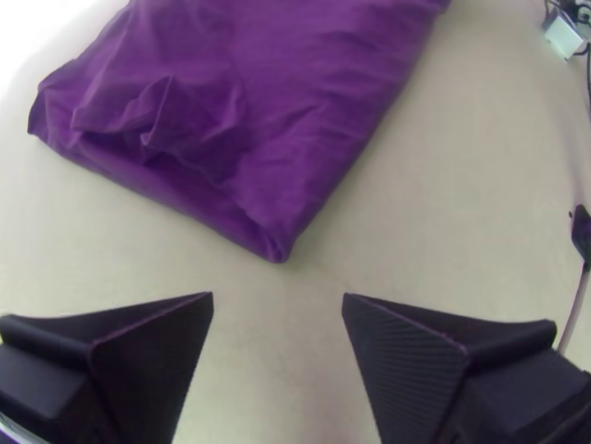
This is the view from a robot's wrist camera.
is the surface at [387, 316] nearer to camera compared to the surface at [222, 296]
Options: No | Yes
-> Yes
Camera-to-surface at [339, 310] range?
Options: 26.9 centimetres | 16.1 centimetres
-> 16.1 centimetres
Which of these is closer to the viewer: the surface at [400, 426] or the surface at [474, 265]?
Options: the surface at [474, 265] | the surface at [400, 426]
-> the surface at [400, 426]
i need the depth for the surface at [181, 216]
Options: 17.3 centimetres | 34.9 centimetres
-> 17.3 centimetres
Tell me how far into the scene the surface at [500, 252] sits, measured from the camera.
Options: 54.8 centimetres | 30.3 centimetres | 99.2 centimetres | 16.7 centimetres
-> 16.7 centimetres
The surface at [400, 426] and the surface at [222, 296]: distance?
Options: 12.7 centimetres | 7.5 centimetres
-> 12.7 centimetres
